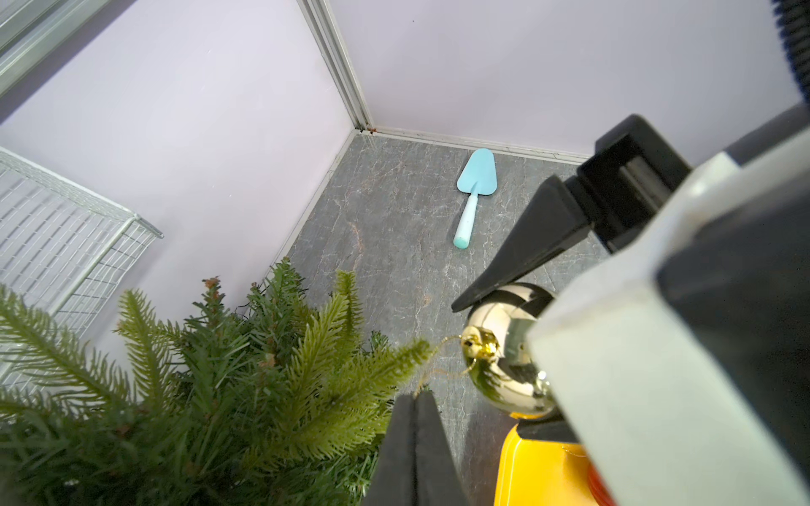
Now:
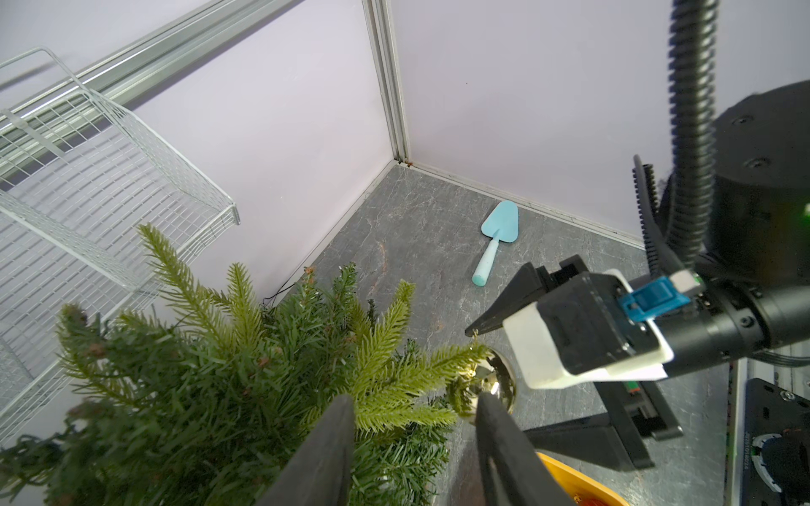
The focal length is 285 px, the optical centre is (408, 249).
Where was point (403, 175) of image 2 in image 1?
[366, 144]
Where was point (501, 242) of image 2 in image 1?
[481, 196]
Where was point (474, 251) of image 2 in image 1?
[453, 211]
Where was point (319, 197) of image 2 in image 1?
[275, 186]
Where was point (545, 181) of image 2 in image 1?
[519, 119]
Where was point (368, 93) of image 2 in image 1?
[306, 57]
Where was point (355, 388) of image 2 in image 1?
[290, 418]
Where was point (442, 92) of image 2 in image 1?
[388, 38]
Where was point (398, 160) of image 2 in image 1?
[359, 128]
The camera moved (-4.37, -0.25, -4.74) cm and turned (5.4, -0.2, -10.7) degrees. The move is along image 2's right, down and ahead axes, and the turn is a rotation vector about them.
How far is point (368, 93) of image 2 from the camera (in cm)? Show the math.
Same point in image 1: (306, 57)
Lens distortion: small, but non-square pixels can throw off triangulation
Depth by eye ≈ 62.6 cm
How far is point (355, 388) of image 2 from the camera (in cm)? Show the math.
Same point in image 1: (290, 418)
Lens distortion: small, but non-square pixels can throw off triangulation
Depth by eye ≈ 19.9 cm
